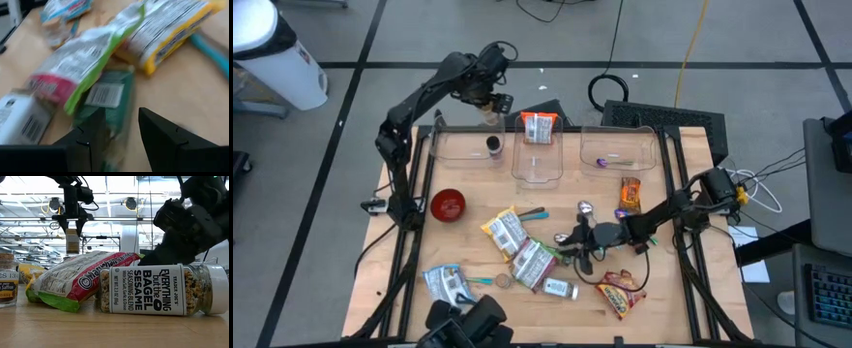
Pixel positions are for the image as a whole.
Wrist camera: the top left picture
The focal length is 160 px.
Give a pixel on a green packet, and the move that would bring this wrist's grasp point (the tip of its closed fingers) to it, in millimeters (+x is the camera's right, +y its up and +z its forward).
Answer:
(108, 97), offset (-10, 9, 21)

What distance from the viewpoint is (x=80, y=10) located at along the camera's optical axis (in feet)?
1.128

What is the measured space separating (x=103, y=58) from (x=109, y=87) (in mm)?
27

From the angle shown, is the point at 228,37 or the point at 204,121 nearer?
the point at 204,121

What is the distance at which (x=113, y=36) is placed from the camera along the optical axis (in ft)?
0.423

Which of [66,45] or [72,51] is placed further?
[66,45]

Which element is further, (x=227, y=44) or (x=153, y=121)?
(x=227, y=44)

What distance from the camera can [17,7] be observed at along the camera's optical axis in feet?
1.361

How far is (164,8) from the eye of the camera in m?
0.205

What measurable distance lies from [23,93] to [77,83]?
81mm

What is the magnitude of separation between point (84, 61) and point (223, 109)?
138 mm

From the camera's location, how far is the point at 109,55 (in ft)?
0.419

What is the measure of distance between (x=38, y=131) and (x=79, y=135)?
115mm

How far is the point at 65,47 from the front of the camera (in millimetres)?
177

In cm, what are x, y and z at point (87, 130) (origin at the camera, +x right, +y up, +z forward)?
(-1.3, -2.0, 7.0)

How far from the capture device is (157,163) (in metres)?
0.077

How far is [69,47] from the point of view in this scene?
166 millimetres

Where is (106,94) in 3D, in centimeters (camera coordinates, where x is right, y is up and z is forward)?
(-0.7, -0.8, 13.2)
